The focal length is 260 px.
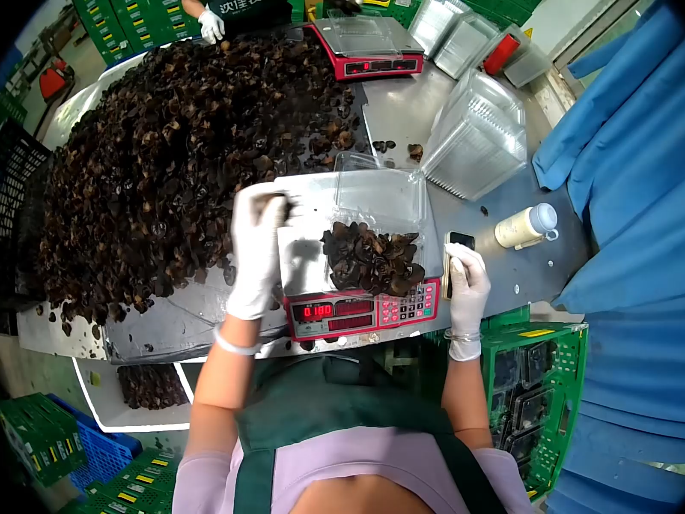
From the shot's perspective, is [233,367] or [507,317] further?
[507,317]

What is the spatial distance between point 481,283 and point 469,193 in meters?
0.349

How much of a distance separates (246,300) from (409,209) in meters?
0.333

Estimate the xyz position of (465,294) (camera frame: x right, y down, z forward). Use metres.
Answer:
(0.164, 0.050, 0.324)

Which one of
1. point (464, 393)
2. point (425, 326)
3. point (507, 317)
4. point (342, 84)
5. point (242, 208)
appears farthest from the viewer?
point (507, 317)

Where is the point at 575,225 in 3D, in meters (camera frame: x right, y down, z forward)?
(0.898, -0.132, 0.720)

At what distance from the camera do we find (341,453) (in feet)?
0.625

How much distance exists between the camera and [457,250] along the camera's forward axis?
34.8 centimetres

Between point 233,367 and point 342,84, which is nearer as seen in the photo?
point 233,367

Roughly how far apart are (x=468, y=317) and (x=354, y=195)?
0.291m

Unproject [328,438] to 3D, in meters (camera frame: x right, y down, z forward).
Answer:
(-0.015, 0.165, 0.199)

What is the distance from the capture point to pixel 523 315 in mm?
742

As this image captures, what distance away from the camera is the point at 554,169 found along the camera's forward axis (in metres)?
0.678

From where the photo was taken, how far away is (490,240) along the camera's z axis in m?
0.623

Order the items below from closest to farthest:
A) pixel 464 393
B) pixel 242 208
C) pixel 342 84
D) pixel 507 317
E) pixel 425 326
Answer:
pixel 242 208 < pixel 464 393 < pixel 425 326 < pixel 342 84 < pixel 507 317

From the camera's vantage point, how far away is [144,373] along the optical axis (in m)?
0.799

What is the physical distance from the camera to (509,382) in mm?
570

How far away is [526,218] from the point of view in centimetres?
50.2

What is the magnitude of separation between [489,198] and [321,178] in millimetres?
486

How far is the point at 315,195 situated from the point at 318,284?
160mm

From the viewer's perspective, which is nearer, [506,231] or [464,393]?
[464,393]

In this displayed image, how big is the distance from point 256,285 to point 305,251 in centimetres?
17.0

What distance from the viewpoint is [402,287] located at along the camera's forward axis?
16.06 inches
